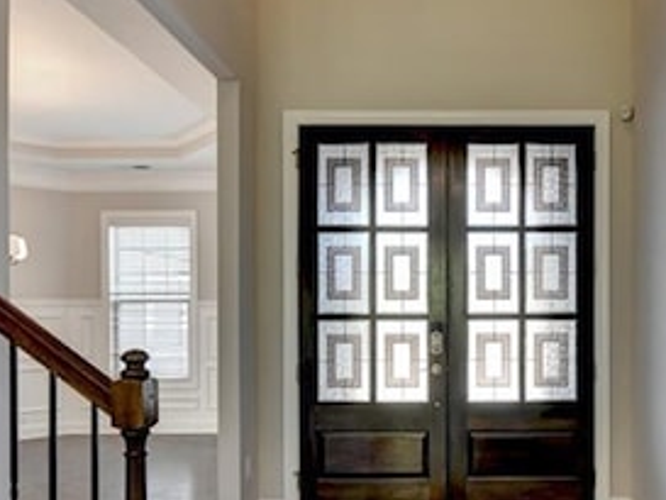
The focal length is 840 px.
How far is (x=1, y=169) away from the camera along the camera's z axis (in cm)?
239

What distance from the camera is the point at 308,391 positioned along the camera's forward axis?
5050mm

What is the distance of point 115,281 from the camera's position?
9.23 meters

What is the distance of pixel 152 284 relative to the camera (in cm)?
920

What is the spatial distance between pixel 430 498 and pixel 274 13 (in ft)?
10.0

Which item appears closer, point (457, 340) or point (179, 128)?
point (457, 340)

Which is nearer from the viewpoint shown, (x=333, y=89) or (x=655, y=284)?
(x=655, y=284)

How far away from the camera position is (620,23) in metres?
4.96

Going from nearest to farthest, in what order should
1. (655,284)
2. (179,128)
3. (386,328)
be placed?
(655,284), (386,328), (179,128)

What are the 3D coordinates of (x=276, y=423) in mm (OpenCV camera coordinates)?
(-324, 1040, 5030)

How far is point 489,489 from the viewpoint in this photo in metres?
4.89

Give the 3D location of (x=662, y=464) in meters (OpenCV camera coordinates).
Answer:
(1.69, 1.10, 4.08)

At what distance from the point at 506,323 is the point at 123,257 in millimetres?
5378

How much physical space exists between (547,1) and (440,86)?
0.82 metres

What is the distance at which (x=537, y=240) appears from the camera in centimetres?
500

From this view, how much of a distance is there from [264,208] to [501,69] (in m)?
1.64

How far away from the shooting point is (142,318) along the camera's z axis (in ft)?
30.1

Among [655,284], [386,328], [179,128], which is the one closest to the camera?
[655,284]

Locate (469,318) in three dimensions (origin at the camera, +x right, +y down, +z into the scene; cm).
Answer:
(83, 42, 501)

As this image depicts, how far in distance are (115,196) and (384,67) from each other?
16.3ft

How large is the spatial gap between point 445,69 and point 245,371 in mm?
2136

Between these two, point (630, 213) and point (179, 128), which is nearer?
point (630, 213)

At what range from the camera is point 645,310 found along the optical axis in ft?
14.7
